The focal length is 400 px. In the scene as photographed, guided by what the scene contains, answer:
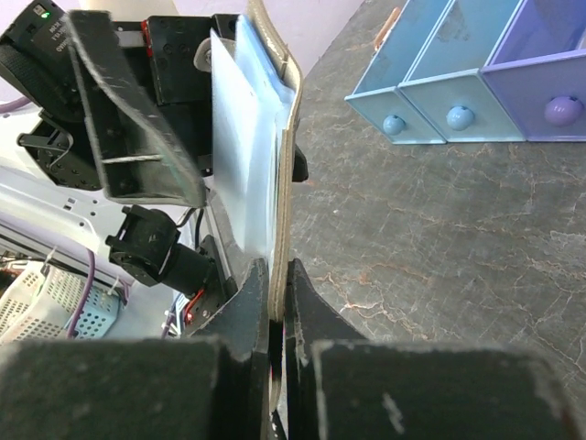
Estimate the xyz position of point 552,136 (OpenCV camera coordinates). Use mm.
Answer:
(180, -58, 277)

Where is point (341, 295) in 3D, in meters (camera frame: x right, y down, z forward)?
(0.044, 0.069, 0.362)

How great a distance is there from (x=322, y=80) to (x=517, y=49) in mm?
429

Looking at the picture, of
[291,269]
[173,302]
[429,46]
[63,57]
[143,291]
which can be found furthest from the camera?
[143,291]

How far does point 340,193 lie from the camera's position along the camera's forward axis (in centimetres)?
44.9

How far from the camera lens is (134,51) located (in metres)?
0.226

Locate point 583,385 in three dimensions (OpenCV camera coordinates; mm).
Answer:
(144, 82, 198)

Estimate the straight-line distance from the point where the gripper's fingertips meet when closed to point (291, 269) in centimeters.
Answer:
2.1

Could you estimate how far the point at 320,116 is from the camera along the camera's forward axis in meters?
0.599

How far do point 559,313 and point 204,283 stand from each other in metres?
0.440

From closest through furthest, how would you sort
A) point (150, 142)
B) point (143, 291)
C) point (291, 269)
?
point (291, 269) < point (150, 142) < point (143, 291)

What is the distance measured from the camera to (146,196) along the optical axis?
0.685 feet

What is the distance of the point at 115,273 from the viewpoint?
2.817 feet

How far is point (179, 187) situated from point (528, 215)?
0.225 metres

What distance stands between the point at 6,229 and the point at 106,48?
2.398 ft

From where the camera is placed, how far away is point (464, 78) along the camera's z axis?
0.269 m

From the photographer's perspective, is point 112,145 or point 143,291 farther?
point 143,291

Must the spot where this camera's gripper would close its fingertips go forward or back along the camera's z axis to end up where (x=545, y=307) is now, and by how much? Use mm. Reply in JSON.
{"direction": "forward", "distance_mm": 80}

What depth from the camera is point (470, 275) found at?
276 mm

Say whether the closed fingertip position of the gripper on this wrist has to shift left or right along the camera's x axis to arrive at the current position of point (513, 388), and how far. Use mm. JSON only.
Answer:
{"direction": "right", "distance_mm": 23}

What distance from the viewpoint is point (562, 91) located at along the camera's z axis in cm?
23.6

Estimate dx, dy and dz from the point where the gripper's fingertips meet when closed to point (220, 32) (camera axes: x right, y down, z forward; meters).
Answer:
(-0.039, -0.130, 0.088)

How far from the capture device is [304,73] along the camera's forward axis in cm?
75.7

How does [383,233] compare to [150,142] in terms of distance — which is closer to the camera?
[150,142]

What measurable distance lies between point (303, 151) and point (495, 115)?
0.319 meters

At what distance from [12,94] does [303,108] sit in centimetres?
49.5

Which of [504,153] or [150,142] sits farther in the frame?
[504,153]
